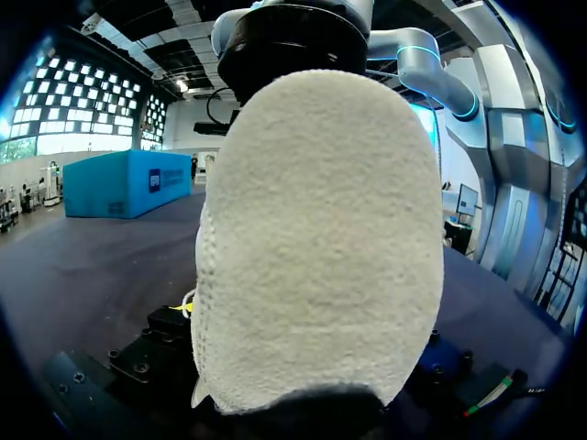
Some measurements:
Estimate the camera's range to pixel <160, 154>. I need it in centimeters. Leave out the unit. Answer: 37.5
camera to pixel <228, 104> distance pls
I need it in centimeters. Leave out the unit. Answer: 532.5
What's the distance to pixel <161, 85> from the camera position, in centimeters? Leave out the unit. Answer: 434.2
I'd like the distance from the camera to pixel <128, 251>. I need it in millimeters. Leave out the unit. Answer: 181
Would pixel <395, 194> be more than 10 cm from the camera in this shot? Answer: nope
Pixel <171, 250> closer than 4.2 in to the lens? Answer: nope
